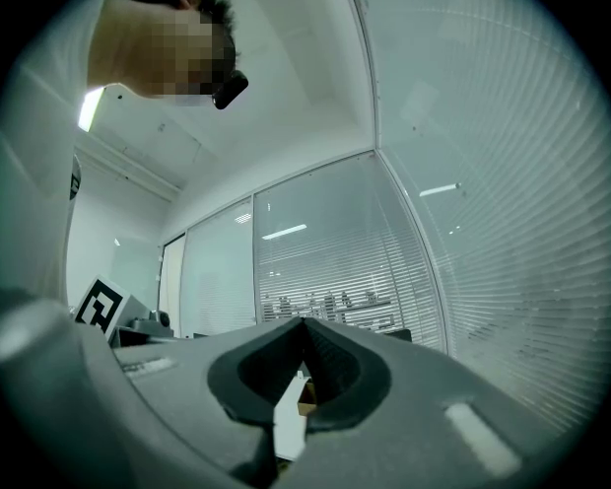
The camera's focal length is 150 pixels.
Looking at pixel x=390, y=158 and pixel x=194, y=124, the camera sits closer to pixel x=390, y=158.
In the depth comparison of pixel x=392, y=184 and pixel x=185, y=203, the closer one is pixel x=392, y=184.
Along the camera's viewing axis, pixel x=220, y=292 is 47.1 inches out.
Relative to the camera, pixel x=375, y=129 sits at a depth of 33.8 inches.
The estimated depth of pixel x=230, y=248 from the camera is 50.3 inches.
As the crow flies, pixel x=220, y=292 to pixel x=392, y=184 is 65.1 inches.
The vector from pixel x=390, y=158 to pixel x=375, y=129 has a length of 9.7 inches.
